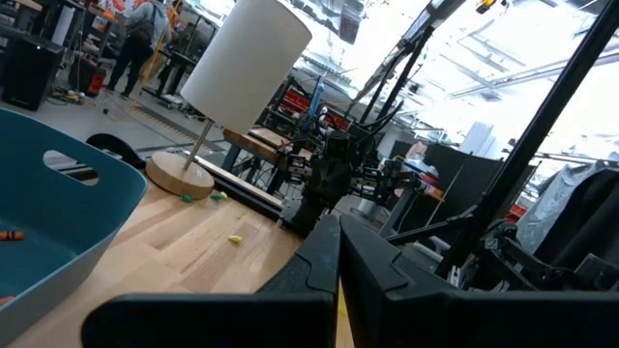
Input: Find how much deeper the spot at pixel (x=403, y=23) is than the spot at pixel (x=513, y=22) in this image. Round it.
Output: Approximately 1.3 meters.
Input: Compute the depth of the spot at pixel (x=243, y=101) in camera coordinates. Round it.
Output: Approximately 0.6 meters.
Input: Estimate the distance that separates the spot at pixel (x=241, y=287) and the spot at pixel (x=403, y=23). Round it.
Output: Approximately 5.1 meters.
Input: What's the camera depth reading for the spot at pixel (x=446, y=181)? Round it.
Output: Approximately 4.1 meters.
